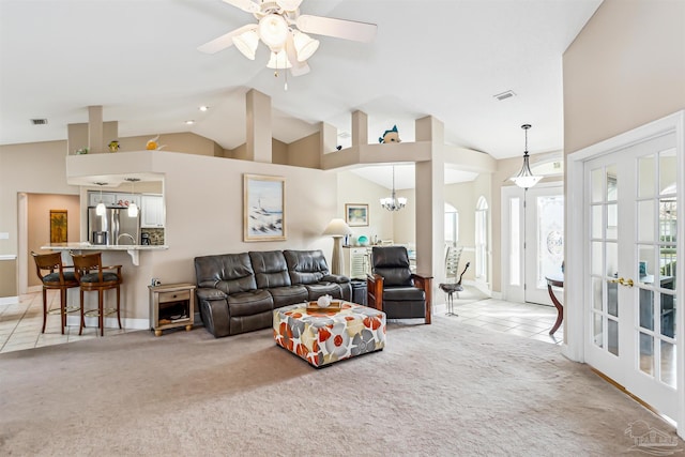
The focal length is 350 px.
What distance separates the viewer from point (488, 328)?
4.76 m

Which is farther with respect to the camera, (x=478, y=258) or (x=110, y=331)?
(x=478, y=258)

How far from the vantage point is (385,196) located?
9812 millimetres

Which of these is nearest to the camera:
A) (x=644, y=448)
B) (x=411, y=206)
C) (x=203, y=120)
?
(x=644, y=448)

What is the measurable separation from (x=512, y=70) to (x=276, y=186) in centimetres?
373

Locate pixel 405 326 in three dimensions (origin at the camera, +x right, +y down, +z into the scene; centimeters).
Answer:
(85, 134, 482)

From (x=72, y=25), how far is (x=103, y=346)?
3.28 m

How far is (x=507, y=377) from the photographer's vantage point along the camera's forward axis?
10.4 feet

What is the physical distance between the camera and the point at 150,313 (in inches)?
189

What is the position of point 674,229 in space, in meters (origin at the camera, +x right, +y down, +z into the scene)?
(2.29, 0.01, 2.45)

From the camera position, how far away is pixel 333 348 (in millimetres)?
3430

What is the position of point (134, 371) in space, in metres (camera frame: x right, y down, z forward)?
(-1.96, 1.35, 3.34)

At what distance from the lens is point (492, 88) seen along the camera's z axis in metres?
4.45

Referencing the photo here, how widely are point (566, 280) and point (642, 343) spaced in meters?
0.94

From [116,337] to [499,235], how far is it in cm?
613

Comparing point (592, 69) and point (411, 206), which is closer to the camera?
point (592, 69)

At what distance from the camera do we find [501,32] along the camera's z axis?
3564mm

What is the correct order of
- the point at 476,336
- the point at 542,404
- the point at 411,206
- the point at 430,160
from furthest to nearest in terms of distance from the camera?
1. the point at 411,206
2. the point at 430,160
3. the point at 476,336
4. the point at 542,404

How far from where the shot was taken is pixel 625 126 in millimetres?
2742

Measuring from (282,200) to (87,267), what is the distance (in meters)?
2.82

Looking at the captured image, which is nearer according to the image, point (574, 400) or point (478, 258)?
point (574, 400)

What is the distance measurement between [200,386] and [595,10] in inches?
186

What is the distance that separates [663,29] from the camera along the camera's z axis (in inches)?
92.3
